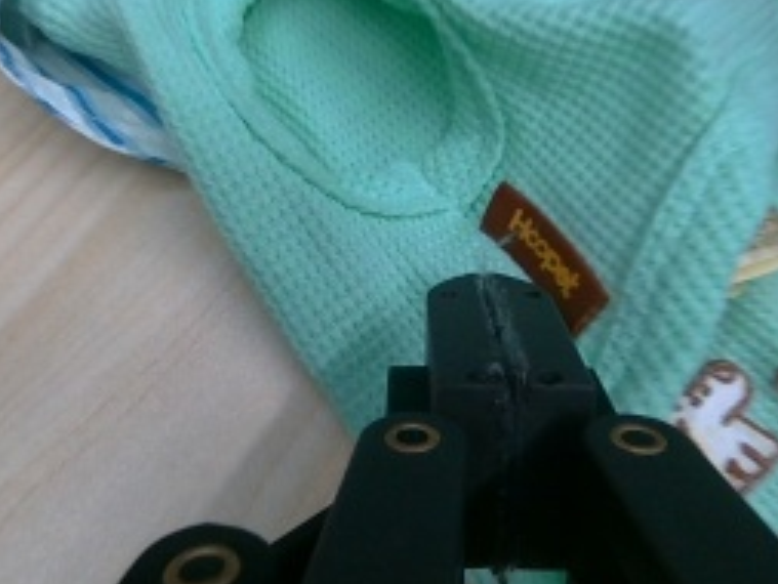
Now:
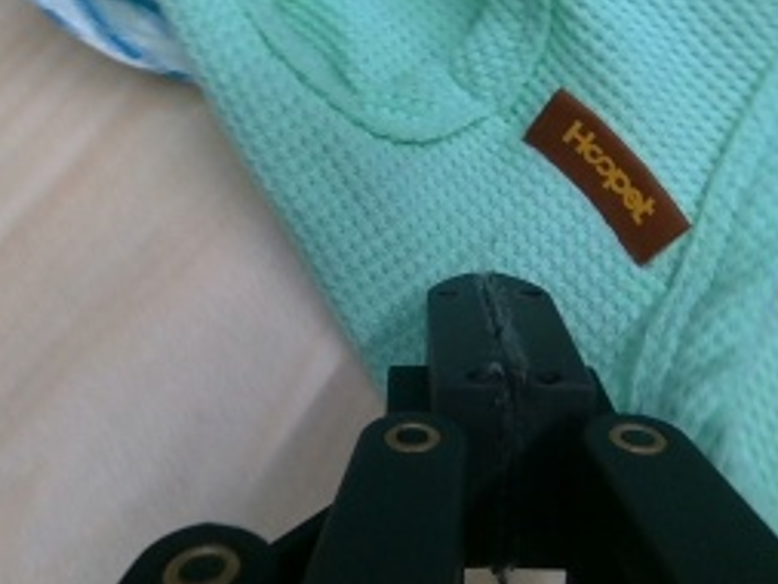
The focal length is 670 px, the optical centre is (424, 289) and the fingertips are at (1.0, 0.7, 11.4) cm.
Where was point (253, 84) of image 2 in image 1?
[238, 163]
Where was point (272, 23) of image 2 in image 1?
[254, 110]
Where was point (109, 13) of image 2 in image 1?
[98, 103]
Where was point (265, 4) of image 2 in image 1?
[248, 94]
